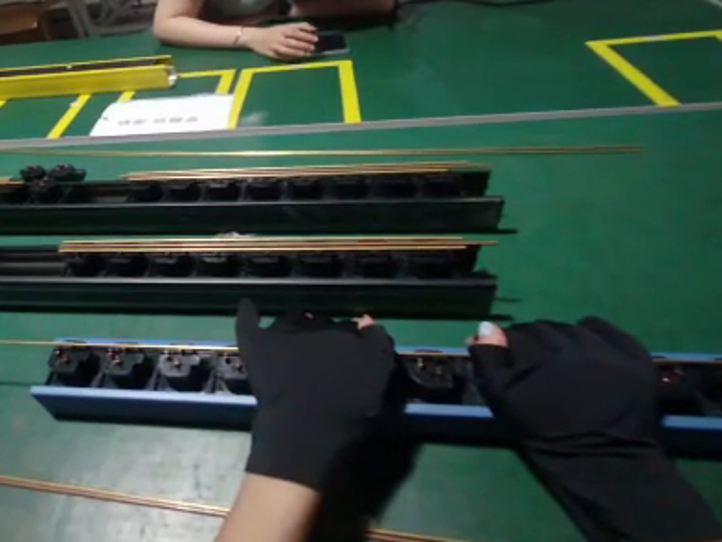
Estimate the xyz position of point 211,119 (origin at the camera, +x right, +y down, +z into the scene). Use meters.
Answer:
(-0.215, -0.298, 0.802)

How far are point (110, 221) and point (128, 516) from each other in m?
0.351

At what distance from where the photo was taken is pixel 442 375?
0.410m

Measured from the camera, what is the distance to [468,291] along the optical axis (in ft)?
1.633

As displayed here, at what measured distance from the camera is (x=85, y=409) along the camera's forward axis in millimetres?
402

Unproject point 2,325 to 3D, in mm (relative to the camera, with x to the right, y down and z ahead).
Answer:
(-335, 75, 497)

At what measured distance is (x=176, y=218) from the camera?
578 millimetres

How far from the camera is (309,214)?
582mm

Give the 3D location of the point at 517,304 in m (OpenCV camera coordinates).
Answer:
(0.121, 0.032, 0.544)

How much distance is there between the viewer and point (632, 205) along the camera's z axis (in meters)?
0.655

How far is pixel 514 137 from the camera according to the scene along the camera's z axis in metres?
0.736

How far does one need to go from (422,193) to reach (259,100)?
16.60 inches

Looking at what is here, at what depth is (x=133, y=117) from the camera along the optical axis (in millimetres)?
814

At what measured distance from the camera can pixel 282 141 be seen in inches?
28.14
